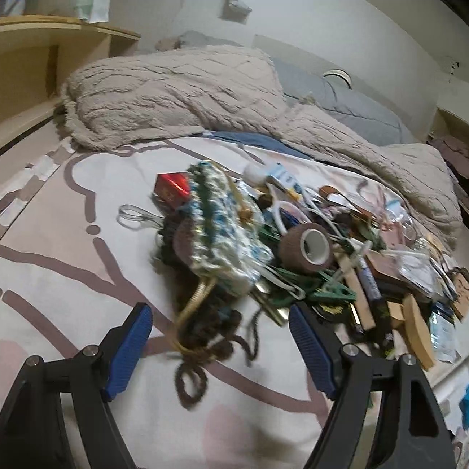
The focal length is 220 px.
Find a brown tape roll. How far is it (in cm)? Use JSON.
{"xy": [307, 247], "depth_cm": 17.0}
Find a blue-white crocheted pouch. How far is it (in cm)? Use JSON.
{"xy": [224, 231], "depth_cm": 12.0}
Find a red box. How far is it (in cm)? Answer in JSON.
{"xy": [172, 186], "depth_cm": 21.4}
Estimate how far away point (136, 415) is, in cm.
9.2
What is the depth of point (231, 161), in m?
0.342
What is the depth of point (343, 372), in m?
0.061
